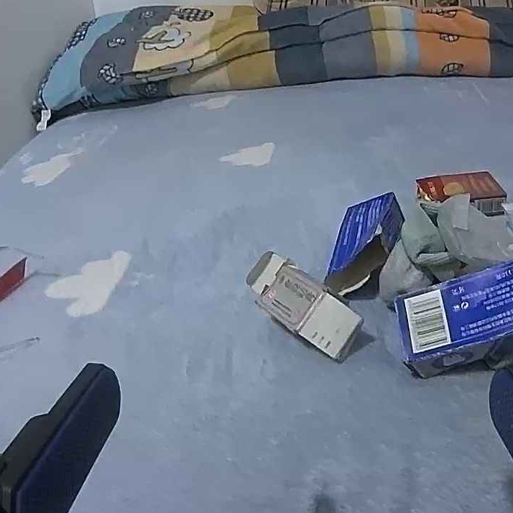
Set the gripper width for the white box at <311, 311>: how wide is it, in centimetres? 3.7 cm
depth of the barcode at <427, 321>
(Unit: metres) 0.266 m
